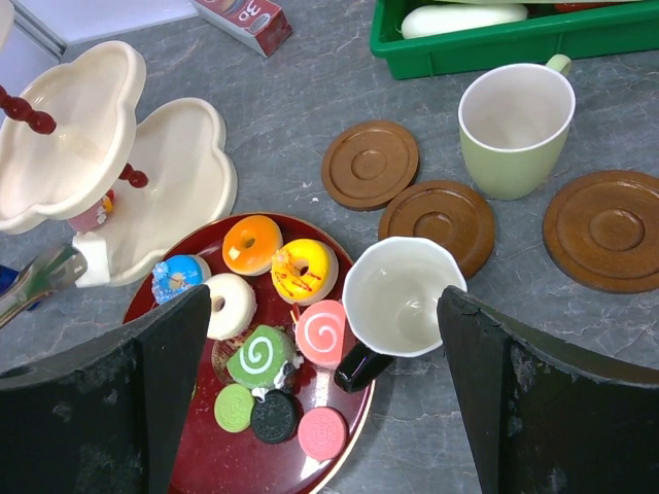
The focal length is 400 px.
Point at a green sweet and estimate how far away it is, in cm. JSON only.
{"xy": [254, 365], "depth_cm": 37.0}
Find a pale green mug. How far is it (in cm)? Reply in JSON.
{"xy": [516, 112], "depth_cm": 35.3}
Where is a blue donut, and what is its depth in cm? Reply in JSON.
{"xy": [177, 273], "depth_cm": 44.6}
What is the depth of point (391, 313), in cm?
34.6
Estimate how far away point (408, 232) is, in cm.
39.8
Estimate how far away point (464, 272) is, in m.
0.36
